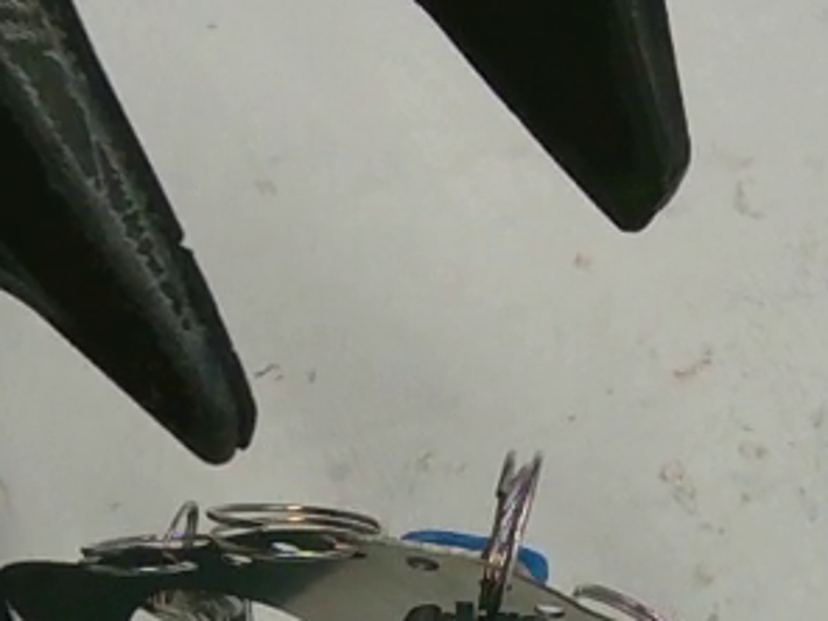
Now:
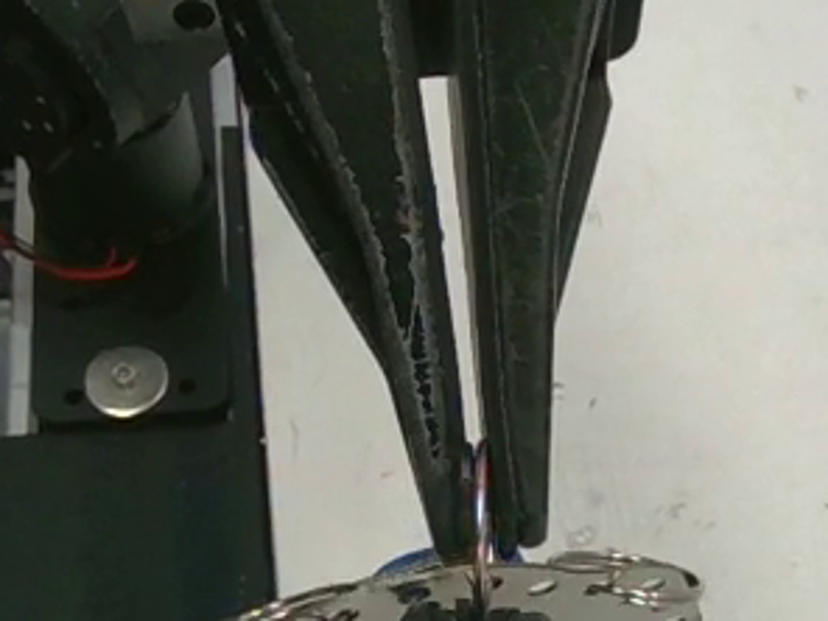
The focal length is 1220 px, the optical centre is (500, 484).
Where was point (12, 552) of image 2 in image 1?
out of view
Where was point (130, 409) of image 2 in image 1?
out of view
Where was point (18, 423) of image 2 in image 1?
out of view
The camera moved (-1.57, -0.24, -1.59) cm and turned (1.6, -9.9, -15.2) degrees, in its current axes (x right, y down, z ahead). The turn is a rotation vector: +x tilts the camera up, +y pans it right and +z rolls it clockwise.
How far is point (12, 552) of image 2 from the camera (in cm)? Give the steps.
Match in image 1: out of view, so can't triangulate
Depth: about 41.0 cm
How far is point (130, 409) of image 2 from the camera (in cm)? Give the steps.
Match in image 1: out of view, so can't triangulate
Depth: about 43.3 cm
